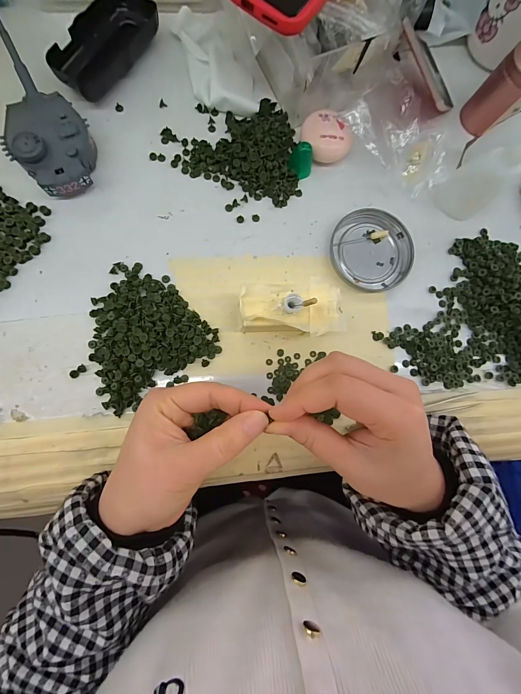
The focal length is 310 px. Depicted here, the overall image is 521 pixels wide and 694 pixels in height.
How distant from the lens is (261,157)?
0.29m

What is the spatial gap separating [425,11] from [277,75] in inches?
5.47

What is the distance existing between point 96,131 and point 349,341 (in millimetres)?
306

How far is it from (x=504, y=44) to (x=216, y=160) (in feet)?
1.01

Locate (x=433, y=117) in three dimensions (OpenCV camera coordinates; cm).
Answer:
(17.4, -23.2, 31.2)

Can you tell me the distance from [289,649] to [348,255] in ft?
0.96

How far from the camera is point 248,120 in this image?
0.30m

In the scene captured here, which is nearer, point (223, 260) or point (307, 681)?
point (307, 681)

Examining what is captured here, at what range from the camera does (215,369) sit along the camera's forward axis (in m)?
0.28

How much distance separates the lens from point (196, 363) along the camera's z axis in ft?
0.91

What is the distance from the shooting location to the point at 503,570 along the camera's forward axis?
250 millimetres

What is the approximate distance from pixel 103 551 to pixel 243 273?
22.6cm

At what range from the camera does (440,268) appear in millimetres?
311

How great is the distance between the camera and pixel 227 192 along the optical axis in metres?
0.29

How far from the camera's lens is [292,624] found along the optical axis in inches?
7.70

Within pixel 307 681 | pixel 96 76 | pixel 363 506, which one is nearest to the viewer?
pixel 307 681

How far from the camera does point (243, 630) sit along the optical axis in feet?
0.63

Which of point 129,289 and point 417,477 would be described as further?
point 129,289

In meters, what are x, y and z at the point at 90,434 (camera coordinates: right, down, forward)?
(-0.141, 0.071, 0.258)

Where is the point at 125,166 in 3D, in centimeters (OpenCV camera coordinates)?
(-12.6, -16.9, 28.5)

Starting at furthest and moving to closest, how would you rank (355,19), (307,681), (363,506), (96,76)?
(96,76) > (355,19) > (363,506) > (307,681)

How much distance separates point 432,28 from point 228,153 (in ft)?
0.77
